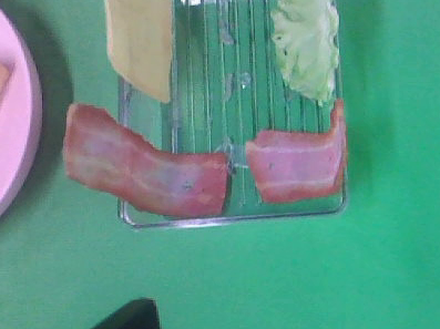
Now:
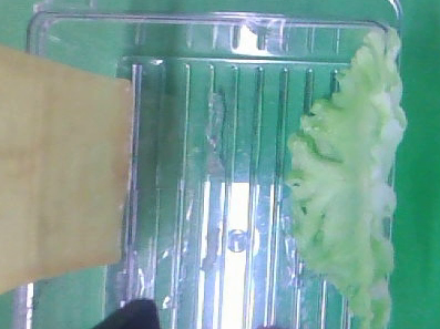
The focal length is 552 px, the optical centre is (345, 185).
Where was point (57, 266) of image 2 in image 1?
[138, 83]
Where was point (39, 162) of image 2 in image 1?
[128, 13]
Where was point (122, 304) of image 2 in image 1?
[173, 129]
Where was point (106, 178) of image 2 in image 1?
[160, 44]
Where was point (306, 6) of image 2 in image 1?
out of view
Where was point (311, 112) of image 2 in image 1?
out of view
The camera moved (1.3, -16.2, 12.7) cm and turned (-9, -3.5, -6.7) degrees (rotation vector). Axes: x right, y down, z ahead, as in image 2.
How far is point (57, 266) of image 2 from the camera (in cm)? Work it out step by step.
Match in image 1: (138, 83)
Lens distortion: small
Corrected for the turn = (138, 83) rotated by (9, 3.5, 6.7) degrees = (186, -29)
Shift in y = -29 - 266 = -295 px
Pixels from centre = -29 - 185 = -214 px
Depth = (focal length * move down - pixels from centre * move ahead) / shift = (552 * (-16.2) - (-214) * 12.7) / (-295) = (-8942.4 - (-2717.8)) / (-295) = -6224.6 / (-295) = 21.1 cm
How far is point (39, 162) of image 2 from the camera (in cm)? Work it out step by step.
Match in image 1: (128, 13)
Lens distortion: small
Corrected for the turn = (128, 13) rotated by (9, 3.5, 6.7) degrees = (180, -107)
Shift in y = -107 - 162 = -269 px
Pixels from centre = -107 - 185 = -292 px
Depth = (focal length * move down - pixels from centre * move ahead) / shift = (552 * (-16.2) - (-292) * 12.7) / (-269) = (-8942.4 - (-3708.4)) / (-269) = -5234 / (-269) = 19.5 cm
